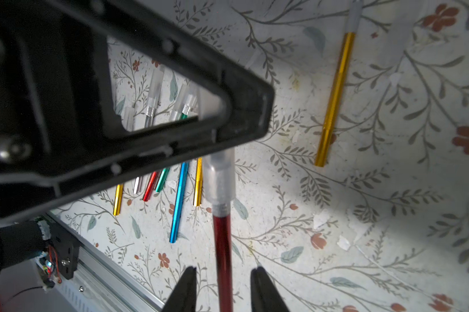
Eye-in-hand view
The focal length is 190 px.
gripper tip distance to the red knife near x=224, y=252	2 centimetres
